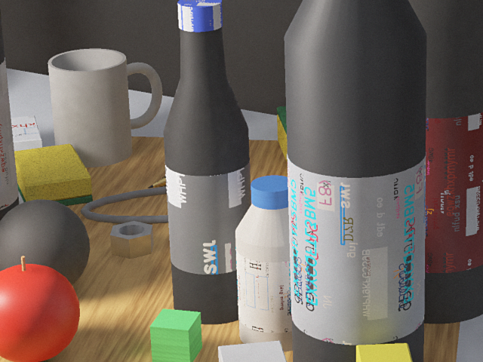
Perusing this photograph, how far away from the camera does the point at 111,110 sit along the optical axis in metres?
1.381

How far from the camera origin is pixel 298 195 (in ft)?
3.140

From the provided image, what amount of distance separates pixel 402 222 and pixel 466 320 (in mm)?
165

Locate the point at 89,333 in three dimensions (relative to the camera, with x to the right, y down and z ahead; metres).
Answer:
(-0.109, 0.109, 1.087)

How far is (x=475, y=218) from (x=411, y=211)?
12.0 cm

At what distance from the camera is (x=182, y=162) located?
1051mm

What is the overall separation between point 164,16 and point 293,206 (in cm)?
80.7

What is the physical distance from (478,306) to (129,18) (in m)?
0.794

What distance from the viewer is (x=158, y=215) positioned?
1284mm

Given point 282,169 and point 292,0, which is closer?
point 282,169

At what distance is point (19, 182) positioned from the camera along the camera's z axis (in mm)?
1331

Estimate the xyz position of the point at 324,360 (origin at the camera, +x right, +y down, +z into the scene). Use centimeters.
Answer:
(5.4, 11.6, 98.4)

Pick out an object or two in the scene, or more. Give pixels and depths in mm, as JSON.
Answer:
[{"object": "bottle", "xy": [265, 265], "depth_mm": 1027}, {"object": "sponge", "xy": [53, 175], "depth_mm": 1310}]

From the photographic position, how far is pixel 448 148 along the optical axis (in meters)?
1.032

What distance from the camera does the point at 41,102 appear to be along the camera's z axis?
1.575m

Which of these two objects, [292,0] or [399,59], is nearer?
[399,59]

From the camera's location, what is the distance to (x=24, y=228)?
110.8 centimetres

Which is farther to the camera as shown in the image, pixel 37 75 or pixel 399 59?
pixel 37 75
